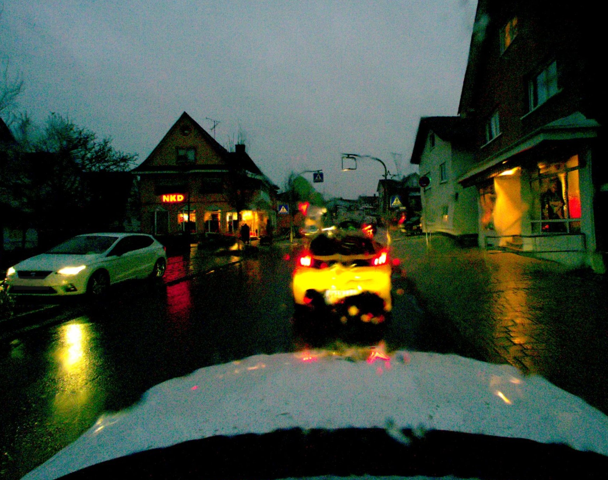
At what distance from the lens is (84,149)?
1792cm

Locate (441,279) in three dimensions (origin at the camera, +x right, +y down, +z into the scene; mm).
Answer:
(3442, 979, 8203)

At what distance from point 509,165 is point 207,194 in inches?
1196

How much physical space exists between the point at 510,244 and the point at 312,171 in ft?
61.4

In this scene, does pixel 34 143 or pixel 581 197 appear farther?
pixel 34 143

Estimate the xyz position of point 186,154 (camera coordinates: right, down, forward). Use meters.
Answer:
(-11.59, -8.54, 35.82)

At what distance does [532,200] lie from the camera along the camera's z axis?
34.3ft

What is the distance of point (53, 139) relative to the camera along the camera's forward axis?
616 inches

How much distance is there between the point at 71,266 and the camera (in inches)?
322

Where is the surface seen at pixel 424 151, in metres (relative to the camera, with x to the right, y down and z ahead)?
(9.90, -7.18, 26.58)

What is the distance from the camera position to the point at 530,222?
10521 millimetres

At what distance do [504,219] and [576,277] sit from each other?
649 centimetres

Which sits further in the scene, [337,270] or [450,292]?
[450,292]

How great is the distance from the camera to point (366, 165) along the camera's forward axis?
853 inches

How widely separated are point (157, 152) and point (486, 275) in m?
35.0

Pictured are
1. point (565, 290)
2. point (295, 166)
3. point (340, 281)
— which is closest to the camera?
point (340, 281)

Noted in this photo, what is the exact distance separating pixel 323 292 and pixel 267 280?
14.5 ft

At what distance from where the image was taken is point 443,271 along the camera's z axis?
925cm

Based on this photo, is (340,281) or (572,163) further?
(572,163)

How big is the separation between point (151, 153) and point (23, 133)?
31.7 m

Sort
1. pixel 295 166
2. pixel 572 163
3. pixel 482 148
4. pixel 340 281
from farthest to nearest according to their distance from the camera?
pixel 295 166, pixel 482 148, pixel 572 163, pixel 340 281

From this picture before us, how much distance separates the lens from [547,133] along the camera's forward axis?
7.49m

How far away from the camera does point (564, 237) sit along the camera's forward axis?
8.65 m
